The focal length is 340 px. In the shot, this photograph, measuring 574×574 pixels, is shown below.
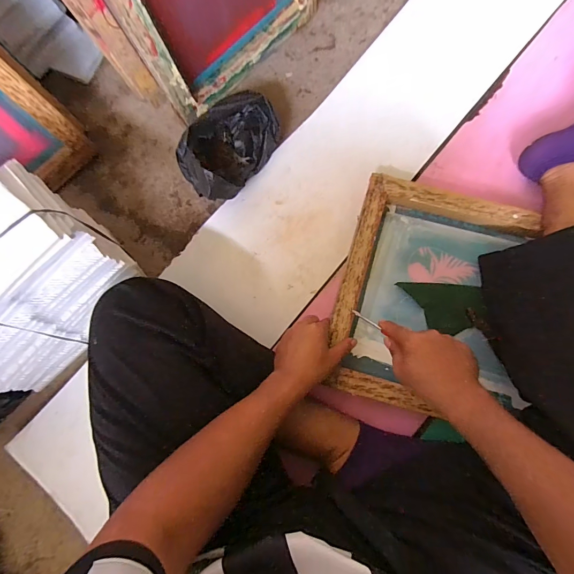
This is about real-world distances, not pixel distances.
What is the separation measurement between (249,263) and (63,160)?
1.300ft

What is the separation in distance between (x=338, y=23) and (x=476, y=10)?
0.259 m

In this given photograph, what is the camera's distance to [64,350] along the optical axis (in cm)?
59.1

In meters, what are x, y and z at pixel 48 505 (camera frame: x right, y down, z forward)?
(-0.413, 0.378, 0.595)

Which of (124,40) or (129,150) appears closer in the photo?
(124,40)

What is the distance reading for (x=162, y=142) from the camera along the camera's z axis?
672 millimetres

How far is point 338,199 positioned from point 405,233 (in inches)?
5.28

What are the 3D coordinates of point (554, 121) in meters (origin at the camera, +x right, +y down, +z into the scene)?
(0.459, -0.284, 0.589)

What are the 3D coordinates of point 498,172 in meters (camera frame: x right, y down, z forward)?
(0.369, -0.200, 0.599)

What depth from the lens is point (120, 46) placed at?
0.557 m

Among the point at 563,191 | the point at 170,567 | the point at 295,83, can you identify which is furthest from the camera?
the point at 295,83

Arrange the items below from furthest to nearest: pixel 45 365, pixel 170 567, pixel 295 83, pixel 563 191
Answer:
1. pixel 295 83
2. pixel 45 365
3. pixel 563 191
4. pixel 170 567

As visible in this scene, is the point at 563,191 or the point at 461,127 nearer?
the point at 563,191

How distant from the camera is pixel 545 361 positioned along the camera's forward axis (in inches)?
18.53

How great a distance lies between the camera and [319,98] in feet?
2.177

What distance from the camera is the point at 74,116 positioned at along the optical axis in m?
0.666

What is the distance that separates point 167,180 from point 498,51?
0.662 m

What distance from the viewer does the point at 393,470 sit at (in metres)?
0.511

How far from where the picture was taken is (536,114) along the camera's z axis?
1.982 ft

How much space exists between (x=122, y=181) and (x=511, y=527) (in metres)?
0.805

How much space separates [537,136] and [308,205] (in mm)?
411

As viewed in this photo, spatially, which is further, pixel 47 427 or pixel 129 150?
pixel 129 150

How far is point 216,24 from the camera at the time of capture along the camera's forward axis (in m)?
0.591
